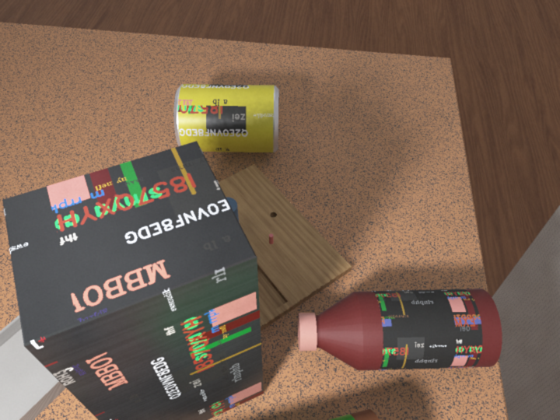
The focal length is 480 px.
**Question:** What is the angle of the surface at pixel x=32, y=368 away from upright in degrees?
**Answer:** 90°

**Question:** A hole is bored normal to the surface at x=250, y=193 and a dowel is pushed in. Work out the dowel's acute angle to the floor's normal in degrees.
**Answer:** 0°

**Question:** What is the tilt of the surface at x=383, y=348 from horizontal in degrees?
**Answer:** 50°

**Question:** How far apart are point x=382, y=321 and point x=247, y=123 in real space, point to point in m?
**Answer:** 0.251 m

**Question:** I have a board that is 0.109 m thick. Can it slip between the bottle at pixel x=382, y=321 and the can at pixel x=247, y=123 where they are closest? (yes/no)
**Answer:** yes

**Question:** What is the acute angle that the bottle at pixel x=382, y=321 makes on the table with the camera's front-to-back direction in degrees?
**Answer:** 87°

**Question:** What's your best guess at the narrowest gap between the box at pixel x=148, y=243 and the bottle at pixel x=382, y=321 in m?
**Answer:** 0.036 m

